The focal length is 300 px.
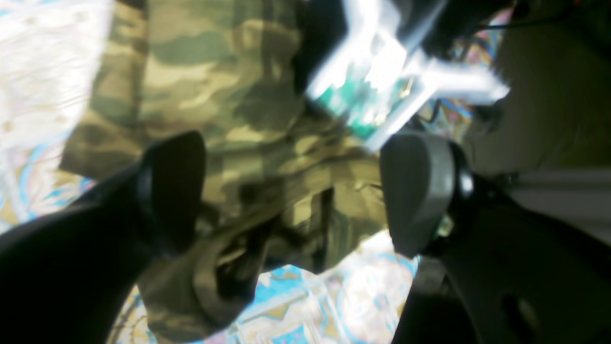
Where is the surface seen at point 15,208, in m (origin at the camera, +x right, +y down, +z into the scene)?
(-0.209, 0.026, 0.210)

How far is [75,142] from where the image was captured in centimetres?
22.7

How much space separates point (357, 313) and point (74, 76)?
313mm

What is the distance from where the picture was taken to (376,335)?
282mm

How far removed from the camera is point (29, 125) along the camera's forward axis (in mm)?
220

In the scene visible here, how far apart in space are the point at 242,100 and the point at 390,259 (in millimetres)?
203

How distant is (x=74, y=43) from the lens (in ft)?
0.77

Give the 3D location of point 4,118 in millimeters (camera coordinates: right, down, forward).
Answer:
(-223, -40, 216)

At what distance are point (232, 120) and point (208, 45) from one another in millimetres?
65

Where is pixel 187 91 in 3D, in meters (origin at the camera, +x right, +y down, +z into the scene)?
(-0.098, -0.067, 0.246)

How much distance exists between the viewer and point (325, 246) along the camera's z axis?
0.26 metres

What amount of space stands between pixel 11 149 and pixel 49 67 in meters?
0.07

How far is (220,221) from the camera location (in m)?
0.23

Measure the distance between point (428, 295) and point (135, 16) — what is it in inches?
14.34

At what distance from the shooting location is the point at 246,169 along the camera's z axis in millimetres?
245

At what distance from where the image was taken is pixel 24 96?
22.1 cm

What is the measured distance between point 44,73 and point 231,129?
0.15 meters

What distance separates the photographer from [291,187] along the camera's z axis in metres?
0.25
